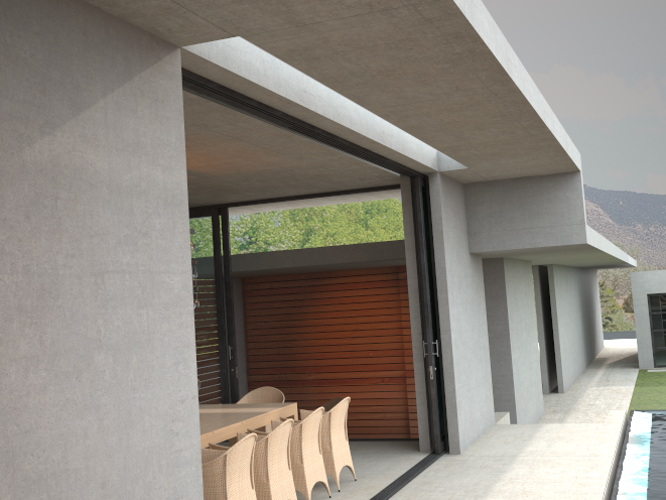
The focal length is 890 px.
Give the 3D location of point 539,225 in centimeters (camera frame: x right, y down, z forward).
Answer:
(265, -32, 1147)

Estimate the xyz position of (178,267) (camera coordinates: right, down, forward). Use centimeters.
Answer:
(-80, 9, 460)

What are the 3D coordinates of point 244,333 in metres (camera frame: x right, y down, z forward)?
(-1.61, 1.51, 16.23)

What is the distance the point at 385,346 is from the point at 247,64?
33.5 ft

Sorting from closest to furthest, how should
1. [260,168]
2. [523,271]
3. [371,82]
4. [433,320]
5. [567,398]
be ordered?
[371,82], [260,168], [433,320], [523,271], [567,398]

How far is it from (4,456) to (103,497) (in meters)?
0.67

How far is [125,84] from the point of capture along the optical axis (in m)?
4.25

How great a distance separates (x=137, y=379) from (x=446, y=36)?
2.50m

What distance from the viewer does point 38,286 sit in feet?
11.6

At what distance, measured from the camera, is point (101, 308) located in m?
3.93

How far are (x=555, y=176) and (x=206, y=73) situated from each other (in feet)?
23.1

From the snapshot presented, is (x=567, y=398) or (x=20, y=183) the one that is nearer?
(x=20, y=183)

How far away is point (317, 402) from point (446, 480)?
691 cm

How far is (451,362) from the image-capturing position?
10369 millimetres

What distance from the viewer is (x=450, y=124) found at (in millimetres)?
7574

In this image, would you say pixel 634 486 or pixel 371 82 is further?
pixel 634 486

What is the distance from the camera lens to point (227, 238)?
12.3m

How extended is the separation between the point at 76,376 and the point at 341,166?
6129 mm

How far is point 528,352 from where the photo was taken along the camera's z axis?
52.6 ft

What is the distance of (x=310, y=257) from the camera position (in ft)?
41.1

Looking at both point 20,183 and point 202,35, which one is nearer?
point 20,183

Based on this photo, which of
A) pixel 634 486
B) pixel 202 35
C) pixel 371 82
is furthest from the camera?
pixel 634 486

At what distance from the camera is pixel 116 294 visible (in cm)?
405
